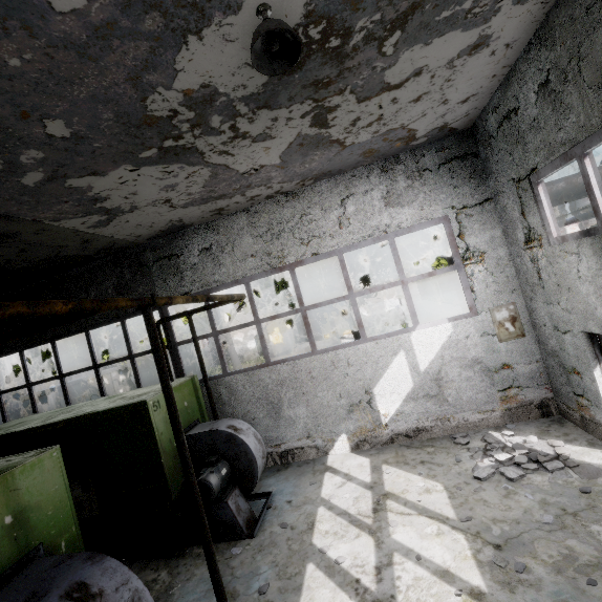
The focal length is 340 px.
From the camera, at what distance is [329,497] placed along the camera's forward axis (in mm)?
6945

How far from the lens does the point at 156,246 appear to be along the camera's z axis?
374 inches

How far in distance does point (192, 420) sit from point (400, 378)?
5080mm

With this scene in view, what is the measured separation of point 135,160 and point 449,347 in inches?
302

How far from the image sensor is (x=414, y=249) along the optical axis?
1438 cm

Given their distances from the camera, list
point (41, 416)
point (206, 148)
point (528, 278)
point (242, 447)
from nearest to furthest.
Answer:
point (206, 148) < point (242, 447) < point (528, 278) < point (41, 416)

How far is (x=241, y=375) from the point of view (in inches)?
361

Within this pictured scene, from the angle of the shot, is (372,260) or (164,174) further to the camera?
(372,260)

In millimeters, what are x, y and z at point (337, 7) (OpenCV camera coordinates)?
(381, -3141, 3553)

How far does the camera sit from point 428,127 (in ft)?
23.9

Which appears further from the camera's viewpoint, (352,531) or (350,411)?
(350,411)

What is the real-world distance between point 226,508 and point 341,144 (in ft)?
24.6

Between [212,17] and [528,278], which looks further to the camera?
[528,278]

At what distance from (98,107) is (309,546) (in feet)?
23.7

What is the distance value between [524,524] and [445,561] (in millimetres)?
1342

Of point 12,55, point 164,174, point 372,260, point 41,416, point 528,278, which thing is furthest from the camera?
point 372,260

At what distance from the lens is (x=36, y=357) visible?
71.0 ft

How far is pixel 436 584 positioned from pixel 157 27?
7182 mm

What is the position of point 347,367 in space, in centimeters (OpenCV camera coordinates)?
(117, 170, 867)

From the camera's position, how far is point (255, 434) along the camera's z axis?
7389 millimetres

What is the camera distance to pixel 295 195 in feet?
28.7

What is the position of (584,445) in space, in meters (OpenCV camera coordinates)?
(5.31, 2.70, 6.59)

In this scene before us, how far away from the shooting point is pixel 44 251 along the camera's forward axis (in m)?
7.91
